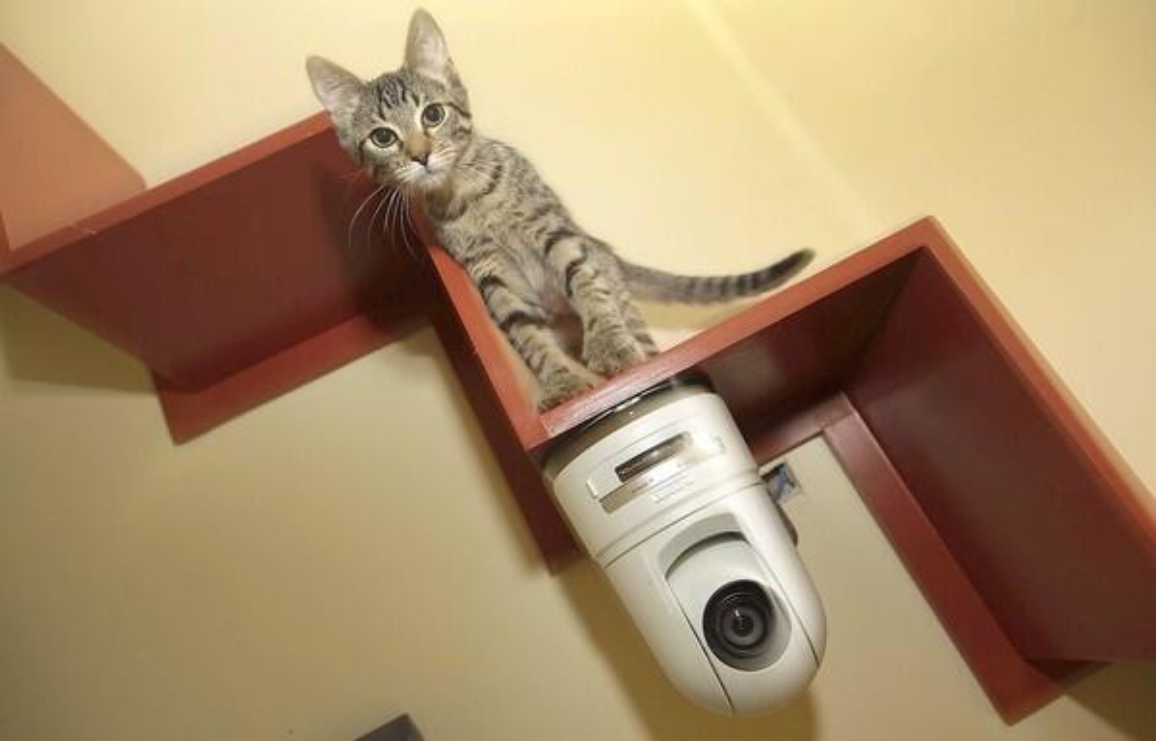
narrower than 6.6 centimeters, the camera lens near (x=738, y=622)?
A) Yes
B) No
A) Yes
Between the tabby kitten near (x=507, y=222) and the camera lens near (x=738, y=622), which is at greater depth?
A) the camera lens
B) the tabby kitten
B) the tabby kitten
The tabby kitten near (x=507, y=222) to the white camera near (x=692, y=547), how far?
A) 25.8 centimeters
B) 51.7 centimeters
A) 25.8 centimeters
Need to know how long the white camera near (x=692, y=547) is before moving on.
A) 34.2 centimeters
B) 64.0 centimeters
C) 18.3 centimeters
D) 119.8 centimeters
C) 18.3 centimeters
